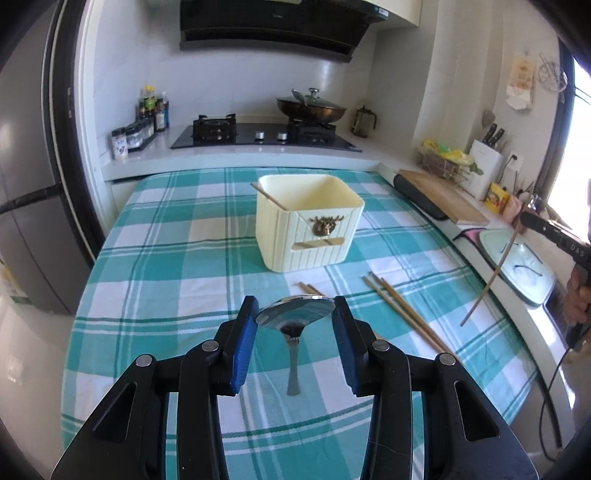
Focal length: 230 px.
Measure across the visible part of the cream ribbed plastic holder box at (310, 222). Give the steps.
Actual span ~ 18.0 cm
Edges: (310, 174), (310, 268)
Span in pixels = 268 - 174 = 94 px
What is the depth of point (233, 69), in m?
0.90
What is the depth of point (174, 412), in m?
0.18
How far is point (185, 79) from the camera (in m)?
0.85
